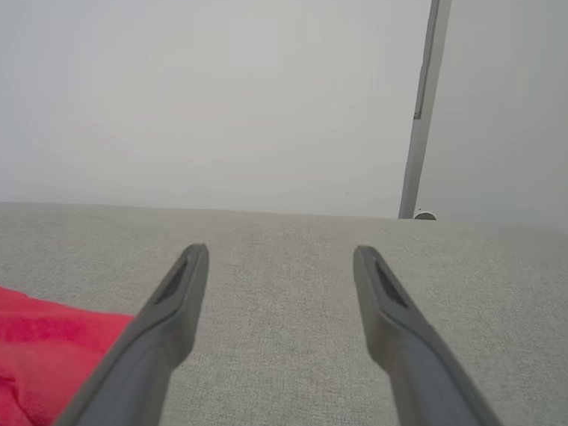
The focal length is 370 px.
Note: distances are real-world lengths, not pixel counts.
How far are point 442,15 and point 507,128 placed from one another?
234 mm

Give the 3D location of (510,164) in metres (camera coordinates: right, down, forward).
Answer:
(0.418, -0.091, 0.685)

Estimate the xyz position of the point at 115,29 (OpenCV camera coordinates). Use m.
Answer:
(-0.286, -0.311, 0.621)

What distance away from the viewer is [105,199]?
0.769 metres

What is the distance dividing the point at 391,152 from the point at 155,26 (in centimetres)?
45.3

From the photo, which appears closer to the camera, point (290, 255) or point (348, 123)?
point (290, 255)

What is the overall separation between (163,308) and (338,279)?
0.901 feet

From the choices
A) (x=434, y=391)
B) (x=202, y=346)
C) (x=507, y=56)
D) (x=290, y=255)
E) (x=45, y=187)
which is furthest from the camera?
(x=45, y=187)

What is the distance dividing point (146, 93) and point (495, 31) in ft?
1.951

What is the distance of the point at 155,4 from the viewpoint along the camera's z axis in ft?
1.959

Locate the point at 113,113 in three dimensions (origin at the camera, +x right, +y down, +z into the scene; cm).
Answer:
(-31.9, -18.6, 68.6)

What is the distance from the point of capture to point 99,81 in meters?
0.664

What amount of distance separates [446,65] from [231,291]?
0.540 meters

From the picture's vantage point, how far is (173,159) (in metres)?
0.712

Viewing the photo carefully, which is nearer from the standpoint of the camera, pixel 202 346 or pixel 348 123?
pixel 202 346

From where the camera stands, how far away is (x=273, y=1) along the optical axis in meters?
0.576

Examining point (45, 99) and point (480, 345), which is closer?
point (480, 345)

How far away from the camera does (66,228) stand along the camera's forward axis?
17.15 inches

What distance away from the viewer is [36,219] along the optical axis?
45.8 centimetres

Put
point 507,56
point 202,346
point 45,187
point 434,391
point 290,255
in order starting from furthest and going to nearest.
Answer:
point 45,187, point 507,56, point 290,255, point 202,346, point 434,391

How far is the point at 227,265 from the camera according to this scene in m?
0.357

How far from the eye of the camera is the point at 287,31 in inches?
23.31

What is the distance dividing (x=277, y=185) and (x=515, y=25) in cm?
46.9
